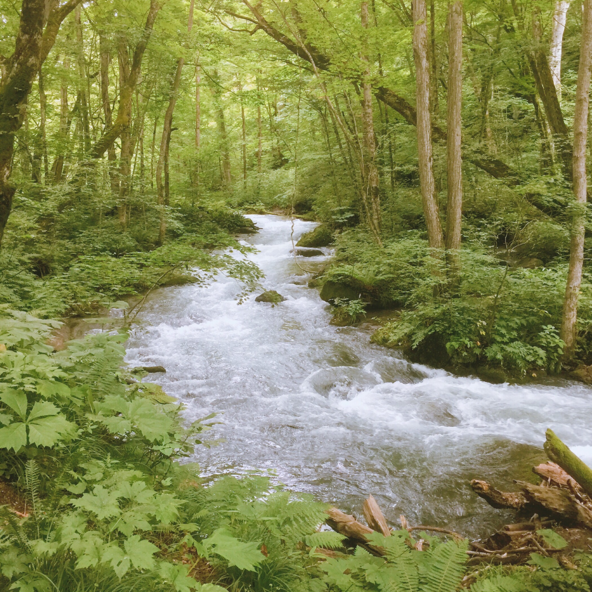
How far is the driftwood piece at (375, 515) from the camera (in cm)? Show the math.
Edge pixels: (369, 495), (390, 535)
Real size ≈ 43.6 cm
Size in the image = √((390 − 369)² + (535 − 495)²) = 45 px
Focal length ≈ 400 px
Distance from the camera = focal length × real size ÷ size in the image = 400 × 43.6 ÷ 45 = 387.6 cm
